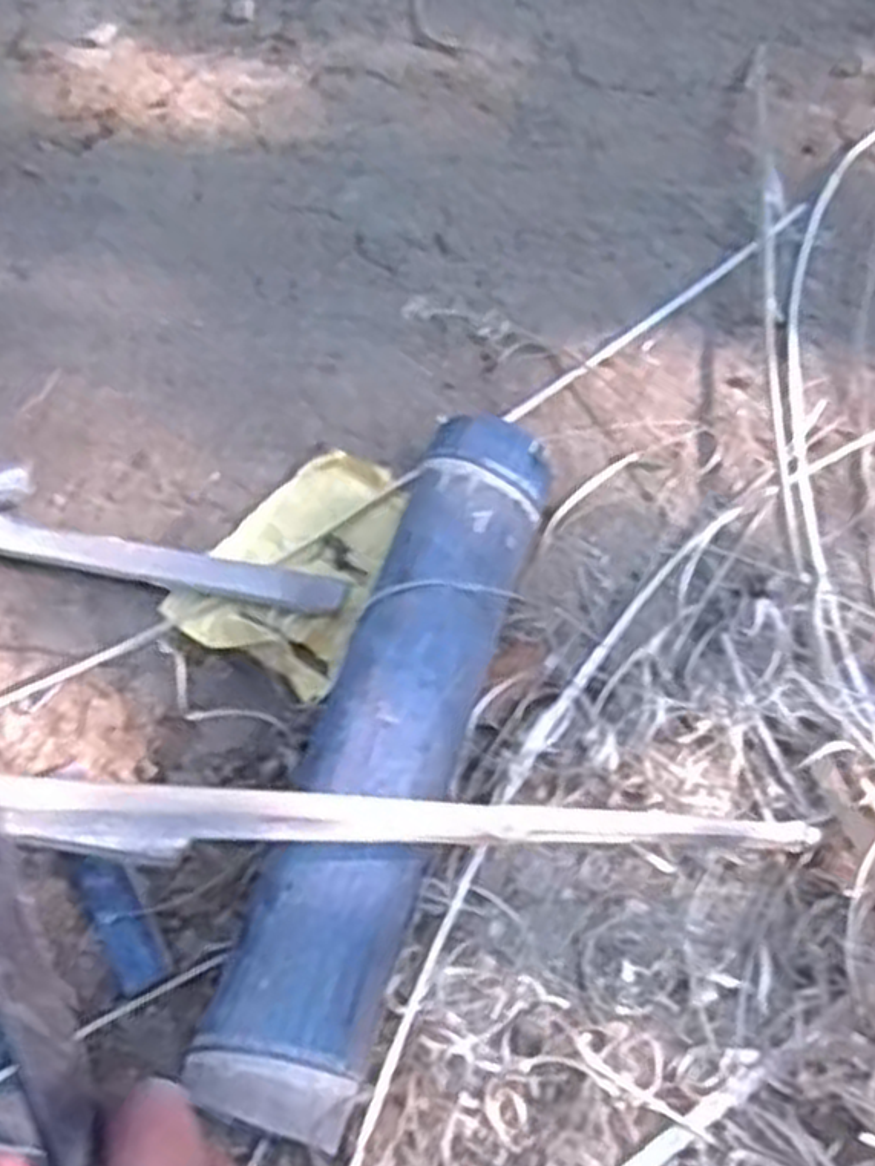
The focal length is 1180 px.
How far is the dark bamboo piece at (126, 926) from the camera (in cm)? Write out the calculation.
Endpoints: (86, 855), (144, 991)
Physical size: about 9.3 cm
Size in pixels = sqrt((144 - 86)^2 + (991 - 855)^2) = 148 px
Depth = focal length * physical size / size in pixels = 1180 * 9.3 / 148 = 74.1 cm
